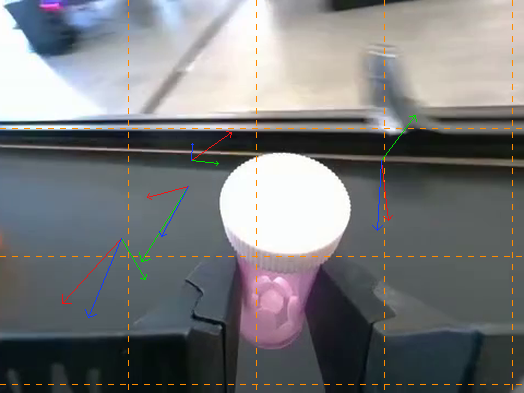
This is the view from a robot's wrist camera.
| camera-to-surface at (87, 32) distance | 2.4 meters. |
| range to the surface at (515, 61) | 1.4 meters. |
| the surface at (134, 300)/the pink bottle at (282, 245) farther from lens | The surface at (134, 300). |
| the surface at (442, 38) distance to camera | 1.6 meters. |
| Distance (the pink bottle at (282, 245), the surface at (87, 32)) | 2.9 meters. |
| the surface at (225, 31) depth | 2.1 meters. |
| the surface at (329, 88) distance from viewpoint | 1.5 meters. |
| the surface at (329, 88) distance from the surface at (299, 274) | 1.5 meters. |
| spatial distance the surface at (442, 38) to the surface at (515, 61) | 0.3 meters. |
